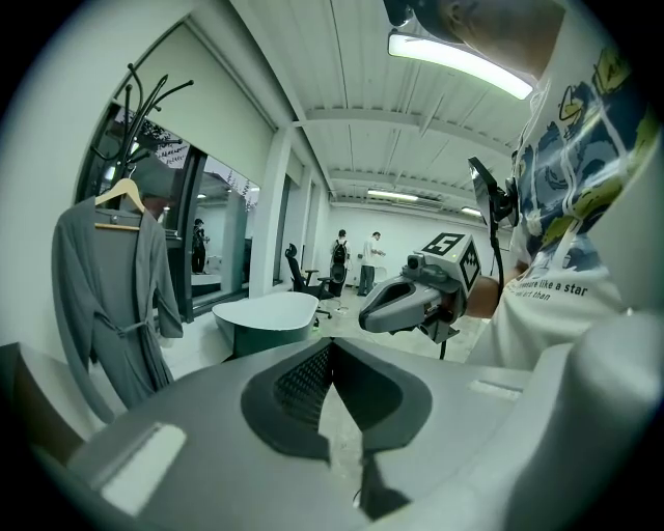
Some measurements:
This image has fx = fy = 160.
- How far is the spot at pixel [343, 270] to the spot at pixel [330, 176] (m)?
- Approx. 2.00 metres.
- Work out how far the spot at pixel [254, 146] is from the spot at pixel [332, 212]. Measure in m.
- Approx. 2.78 metres.
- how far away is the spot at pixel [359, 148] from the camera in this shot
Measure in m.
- Approx. 2.22 metres.
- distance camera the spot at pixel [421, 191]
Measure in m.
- Approx. 3.12 metres.
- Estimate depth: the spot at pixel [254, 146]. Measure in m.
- Approx. 1.29 metres.
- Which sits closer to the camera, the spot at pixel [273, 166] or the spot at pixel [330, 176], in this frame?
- The spot at pixel [273, 166].
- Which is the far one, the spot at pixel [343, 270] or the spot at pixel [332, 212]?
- The spot at pixel [332, 212].
